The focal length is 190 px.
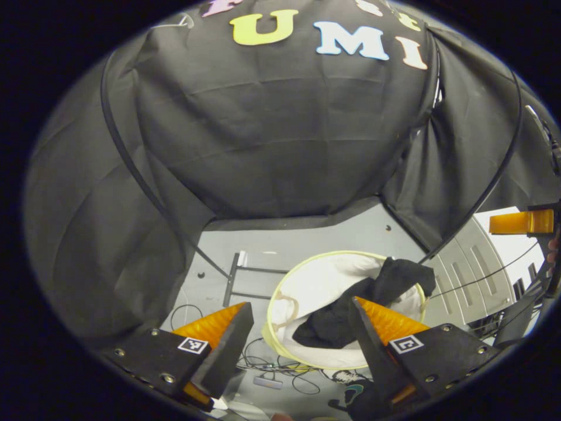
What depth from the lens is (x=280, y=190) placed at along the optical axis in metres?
0.928

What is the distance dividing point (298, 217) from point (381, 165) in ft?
1.868

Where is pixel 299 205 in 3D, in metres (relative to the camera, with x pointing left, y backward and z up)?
(-0.102, -0.999, 0.030)

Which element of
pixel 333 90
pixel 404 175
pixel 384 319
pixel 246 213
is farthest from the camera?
pixel 246 213

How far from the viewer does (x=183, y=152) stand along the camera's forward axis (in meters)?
0.763

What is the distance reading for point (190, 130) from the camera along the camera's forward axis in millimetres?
696

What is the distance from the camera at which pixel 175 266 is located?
0.847 meters

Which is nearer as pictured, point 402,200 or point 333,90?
point 333,90

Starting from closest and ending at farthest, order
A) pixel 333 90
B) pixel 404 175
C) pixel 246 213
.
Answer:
pixel 333 90 < pixel 404 175 < pixel 246 213

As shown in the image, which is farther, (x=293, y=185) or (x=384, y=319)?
(x=293, y=185)

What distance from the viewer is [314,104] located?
620 millimetres

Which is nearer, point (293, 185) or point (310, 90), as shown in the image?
point (310, 90)

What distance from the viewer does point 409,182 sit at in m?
0.788

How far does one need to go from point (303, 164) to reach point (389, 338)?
0.813 meters

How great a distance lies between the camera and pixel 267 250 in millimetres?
949

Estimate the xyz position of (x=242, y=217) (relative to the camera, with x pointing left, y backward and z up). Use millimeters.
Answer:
(228, -1086, -49)

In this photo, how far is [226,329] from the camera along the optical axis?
0.096 m

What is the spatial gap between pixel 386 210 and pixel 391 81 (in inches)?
33.67

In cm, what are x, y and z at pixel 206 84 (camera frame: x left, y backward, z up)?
(32.9, -56.4, 59.3)

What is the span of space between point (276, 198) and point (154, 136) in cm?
73.4

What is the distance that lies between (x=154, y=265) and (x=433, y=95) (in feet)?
5.154

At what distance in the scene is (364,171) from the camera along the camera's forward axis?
82.0 cm

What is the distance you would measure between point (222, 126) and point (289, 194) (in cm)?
50.2
